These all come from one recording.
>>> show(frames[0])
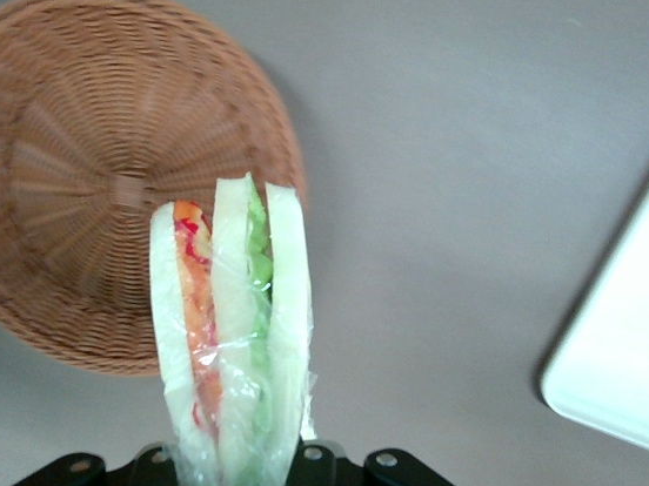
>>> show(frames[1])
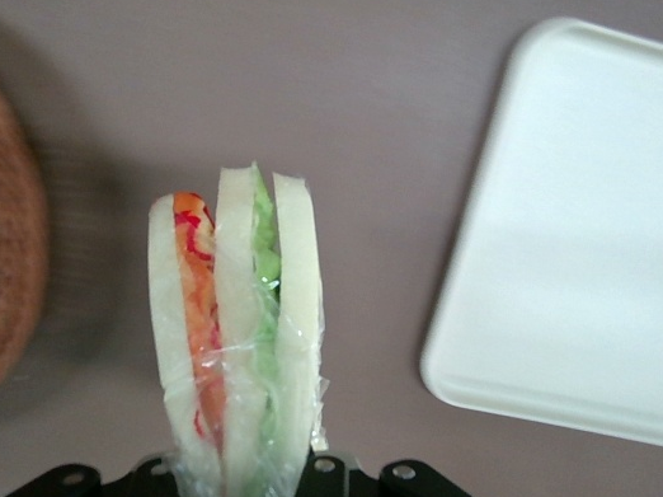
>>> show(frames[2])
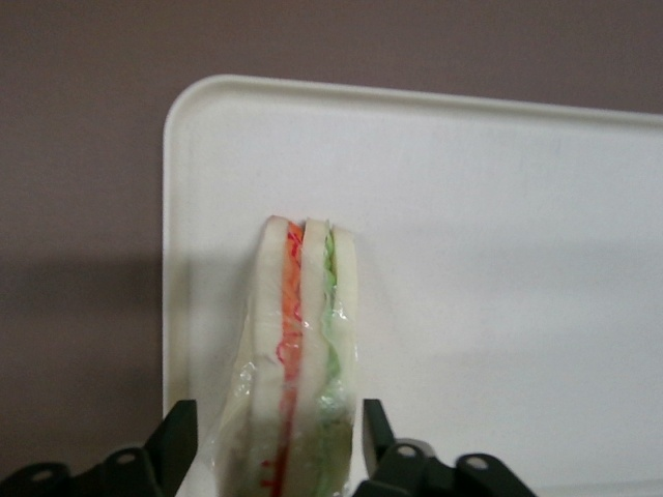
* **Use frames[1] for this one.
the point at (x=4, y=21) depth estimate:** 28.7 centimeters.
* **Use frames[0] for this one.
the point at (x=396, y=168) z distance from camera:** 37.7 centimeters.
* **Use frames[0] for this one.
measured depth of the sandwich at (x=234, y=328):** 11.5 centimeters.
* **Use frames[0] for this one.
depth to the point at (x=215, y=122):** 35.7 centimeters.
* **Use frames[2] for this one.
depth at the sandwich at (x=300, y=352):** 16.9 centimeters.
